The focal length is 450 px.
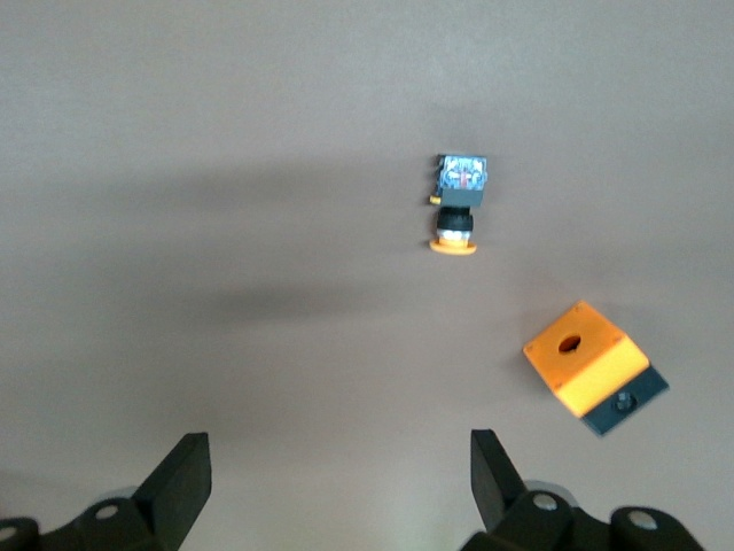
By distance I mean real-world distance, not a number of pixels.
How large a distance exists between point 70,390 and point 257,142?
0.298 metres

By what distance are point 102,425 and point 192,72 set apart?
1.118ft

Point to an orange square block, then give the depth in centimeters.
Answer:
[591, 366], 34.0 centimeters

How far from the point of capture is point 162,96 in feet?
1.099

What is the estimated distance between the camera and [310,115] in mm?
343

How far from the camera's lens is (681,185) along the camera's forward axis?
14.47 inches

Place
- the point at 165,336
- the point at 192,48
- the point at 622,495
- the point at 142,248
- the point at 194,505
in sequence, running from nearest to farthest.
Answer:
the point at 194,505, the point at 192,48, the point at 142,248, the point at 165,336, the point at 622,495

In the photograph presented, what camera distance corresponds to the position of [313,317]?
40.0cm

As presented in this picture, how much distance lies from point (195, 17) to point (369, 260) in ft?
0.734

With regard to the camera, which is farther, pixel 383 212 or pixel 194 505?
pixel 383 212

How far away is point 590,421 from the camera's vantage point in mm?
356

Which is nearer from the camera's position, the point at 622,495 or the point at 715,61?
the point at 715,61

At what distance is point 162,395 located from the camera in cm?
42.2

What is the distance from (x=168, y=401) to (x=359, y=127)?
0.310 metres

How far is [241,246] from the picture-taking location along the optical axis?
37.6 cm

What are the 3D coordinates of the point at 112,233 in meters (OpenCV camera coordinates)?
(-0.215, -0.037, 0.369)

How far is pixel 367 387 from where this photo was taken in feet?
1.397

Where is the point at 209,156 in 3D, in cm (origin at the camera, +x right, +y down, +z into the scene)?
(-12.7, -9.6, 35.1)
